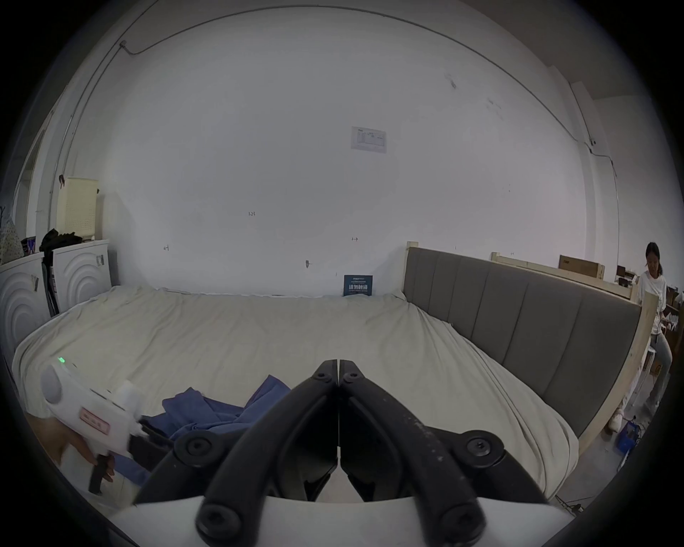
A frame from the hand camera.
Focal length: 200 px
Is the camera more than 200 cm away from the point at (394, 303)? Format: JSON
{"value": false}
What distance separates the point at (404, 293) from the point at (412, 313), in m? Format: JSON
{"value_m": 0.294}
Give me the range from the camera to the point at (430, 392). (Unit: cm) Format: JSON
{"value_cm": 40.0}
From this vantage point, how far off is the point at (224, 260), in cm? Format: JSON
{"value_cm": 109.5}
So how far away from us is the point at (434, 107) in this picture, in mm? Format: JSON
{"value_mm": 1074}
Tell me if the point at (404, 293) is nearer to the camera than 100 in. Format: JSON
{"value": true}
